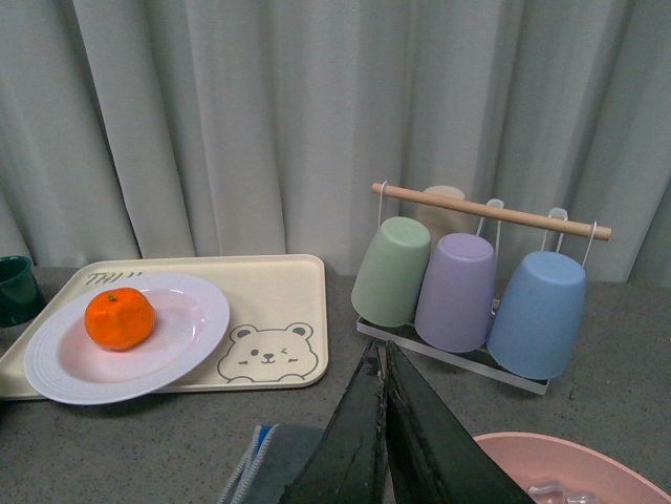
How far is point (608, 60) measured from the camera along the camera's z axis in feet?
1.68

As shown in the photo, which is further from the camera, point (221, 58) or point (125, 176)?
point (125, 176)

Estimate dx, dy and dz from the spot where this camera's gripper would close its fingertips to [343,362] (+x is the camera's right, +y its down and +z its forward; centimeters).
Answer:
(0.1, 10.1, 38.9)

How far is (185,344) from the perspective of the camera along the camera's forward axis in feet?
1.66

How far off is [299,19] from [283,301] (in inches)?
14.13

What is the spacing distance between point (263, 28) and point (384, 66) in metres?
0.15

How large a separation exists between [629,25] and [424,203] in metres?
0.34

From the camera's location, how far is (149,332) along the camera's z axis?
512 mm

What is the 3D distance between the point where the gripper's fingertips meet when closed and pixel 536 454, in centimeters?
25.8

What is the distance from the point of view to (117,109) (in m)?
0.51

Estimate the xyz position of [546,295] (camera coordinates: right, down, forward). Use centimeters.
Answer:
(18.3, 3.3, 36.0)

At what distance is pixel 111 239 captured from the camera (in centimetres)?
64.3

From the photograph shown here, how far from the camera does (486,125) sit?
1.785 ft

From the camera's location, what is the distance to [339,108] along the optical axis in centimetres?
53.3

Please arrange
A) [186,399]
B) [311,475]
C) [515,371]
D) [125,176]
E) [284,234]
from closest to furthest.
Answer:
1. [311,475]
2. [515,371]
3. [186,399]
4. [125,176]
5. [284,234]

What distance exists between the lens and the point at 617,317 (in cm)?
56.6

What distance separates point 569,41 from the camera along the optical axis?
0.50m

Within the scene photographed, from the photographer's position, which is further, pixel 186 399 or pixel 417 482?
pixel 186 399

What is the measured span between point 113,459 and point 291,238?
0.38m

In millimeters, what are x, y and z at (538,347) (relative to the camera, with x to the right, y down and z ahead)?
(185, 82, 380)

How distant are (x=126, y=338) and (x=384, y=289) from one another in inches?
11.91

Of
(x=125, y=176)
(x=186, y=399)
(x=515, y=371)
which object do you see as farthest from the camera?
(x=125, y=176)

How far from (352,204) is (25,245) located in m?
0.53

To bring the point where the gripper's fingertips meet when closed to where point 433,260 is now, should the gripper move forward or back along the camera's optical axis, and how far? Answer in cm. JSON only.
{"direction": "forward", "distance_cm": 31.2}

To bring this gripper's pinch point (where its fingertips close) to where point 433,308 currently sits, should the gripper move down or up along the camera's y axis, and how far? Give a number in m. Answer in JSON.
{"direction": "down", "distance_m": 0.029}

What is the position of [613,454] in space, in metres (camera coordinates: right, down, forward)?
(0.259, 0.184, 0.386)

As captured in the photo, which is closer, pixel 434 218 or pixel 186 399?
pixel 186 399
